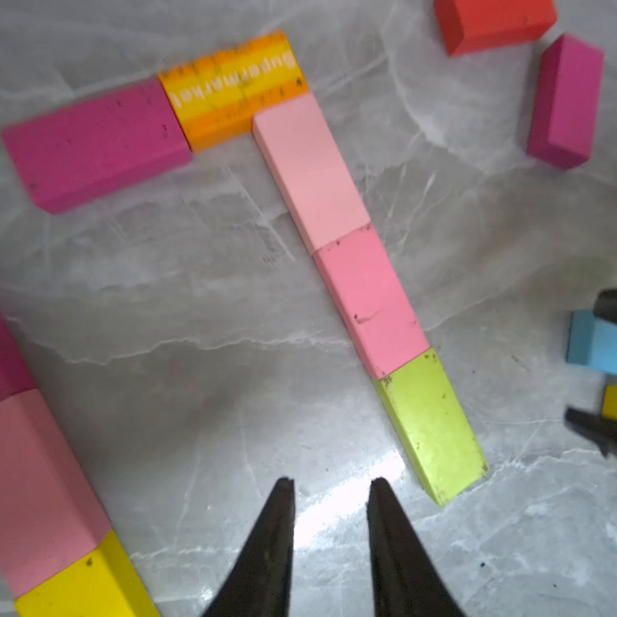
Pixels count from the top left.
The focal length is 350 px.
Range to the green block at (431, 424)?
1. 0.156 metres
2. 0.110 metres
1. 0.156 metres

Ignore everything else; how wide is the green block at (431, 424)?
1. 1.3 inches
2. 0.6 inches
1. 1.3 inches

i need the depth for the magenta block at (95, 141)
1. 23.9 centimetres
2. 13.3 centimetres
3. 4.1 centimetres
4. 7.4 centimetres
2. 13.3 centimetres

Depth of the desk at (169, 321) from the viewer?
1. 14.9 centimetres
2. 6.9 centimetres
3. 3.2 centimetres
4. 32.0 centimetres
1. 14.9 centimetres

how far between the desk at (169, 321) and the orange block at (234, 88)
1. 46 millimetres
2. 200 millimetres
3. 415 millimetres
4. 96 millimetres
4. 96 millimetres

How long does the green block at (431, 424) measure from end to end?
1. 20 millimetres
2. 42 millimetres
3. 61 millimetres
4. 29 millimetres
3. 61 millimetres

